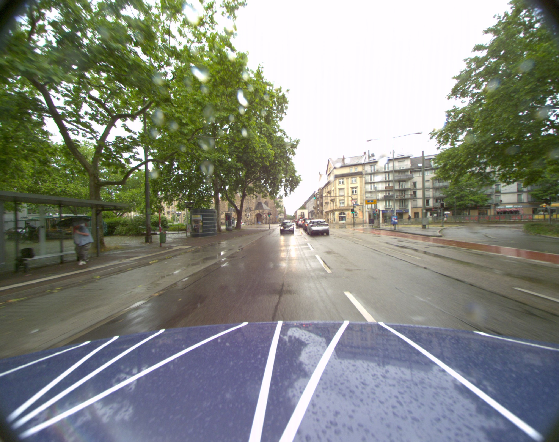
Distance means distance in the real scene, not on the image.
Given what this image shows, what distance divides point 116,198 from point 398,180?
75.4m

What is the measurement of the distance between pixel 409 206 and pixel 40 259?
7031 centimetres

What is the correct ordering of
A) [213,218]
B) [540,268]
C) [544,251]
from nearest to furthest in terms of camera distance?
[540,268] < [544,251] < [213,218]

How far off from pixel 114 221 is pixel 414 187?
66.2 metres

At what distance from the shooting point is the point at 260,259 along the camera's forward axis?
29.3ft

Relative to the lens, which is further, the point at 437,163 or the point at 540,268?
the point at 437,163

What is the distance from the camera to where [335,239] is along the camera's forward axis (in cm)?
1548

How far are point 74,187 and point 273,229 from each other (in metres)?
44.9

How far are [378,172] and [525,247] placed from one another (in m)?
54.5

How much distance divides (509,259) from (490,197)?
64.1m

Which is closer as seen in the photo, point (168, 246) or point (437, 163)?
point (168, 246)

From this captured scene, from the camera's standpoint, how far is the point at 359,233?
21.9 metres

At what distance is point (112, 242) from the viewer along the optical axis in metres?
17.2

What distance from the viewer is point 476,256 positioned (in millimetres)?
7901

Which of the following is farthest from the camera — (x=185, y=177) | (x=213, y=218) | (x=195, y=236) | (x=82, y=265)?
(x=185, y=177)

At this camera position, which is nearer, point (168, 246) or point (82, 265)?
point (82, 265)

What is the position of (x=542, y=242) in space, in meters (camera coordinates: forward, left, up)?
(14.25, -19.05, -1.39)

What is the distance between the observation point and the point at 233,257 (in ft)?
33.3

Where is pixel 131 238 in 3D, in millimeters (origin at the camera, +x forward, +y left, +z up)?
(19987, 15218, -1577)

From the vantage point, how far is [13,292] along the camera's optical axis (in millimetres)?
4946

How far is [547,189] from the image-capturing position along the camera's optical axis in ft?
145

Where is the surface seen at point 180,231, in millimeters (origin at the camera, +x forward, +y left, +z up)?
(29254, 14863, -1197)

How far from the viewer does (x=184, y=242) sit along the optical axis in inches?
623
